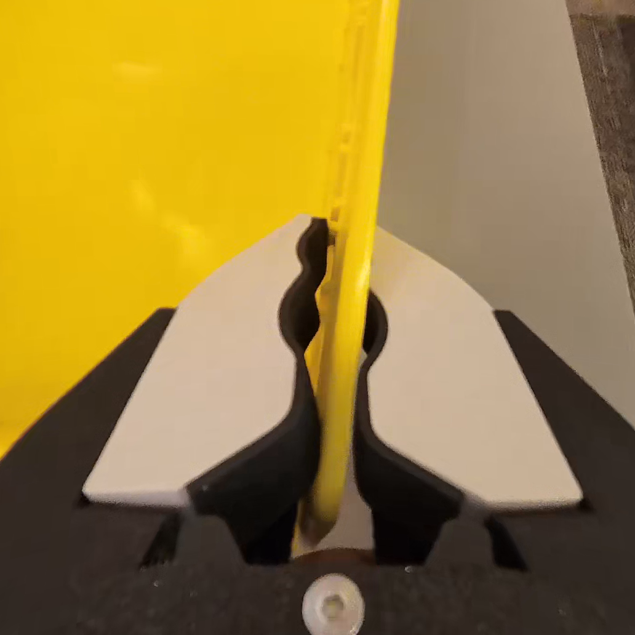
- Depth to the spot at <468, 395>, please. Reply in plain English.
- Its depth is about 3.1 in.
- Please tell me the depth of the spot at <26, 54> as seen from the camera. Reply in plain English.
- Somewhere near 8.8 in.
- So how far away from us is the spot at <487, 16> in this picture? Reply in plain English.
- Roughly 9.2 in.
